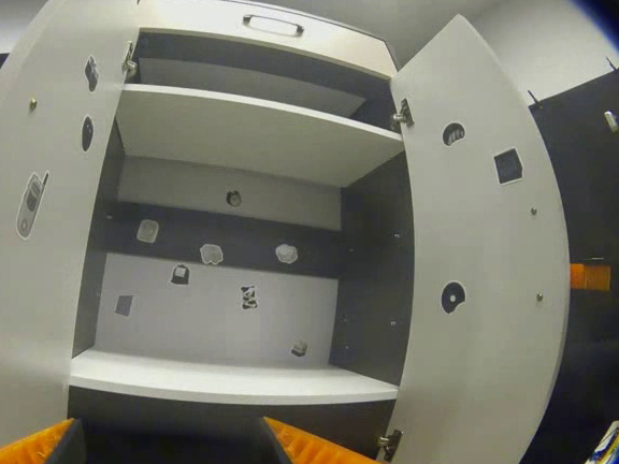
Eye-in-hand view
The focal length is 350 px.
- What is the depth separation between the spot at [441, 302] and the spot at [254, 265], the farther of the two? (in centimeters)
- 24.3cm.
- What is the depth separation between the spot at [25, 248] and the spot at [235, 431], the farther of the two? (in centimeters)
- 42.4cm.
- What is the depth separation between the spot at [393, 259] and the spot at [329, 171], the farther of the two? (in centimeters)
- 13.1cm.
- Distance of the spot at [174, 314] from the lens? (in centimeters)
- 61.1cm.
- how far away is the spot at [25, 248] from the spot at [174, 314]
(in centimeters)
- 48.0cm.
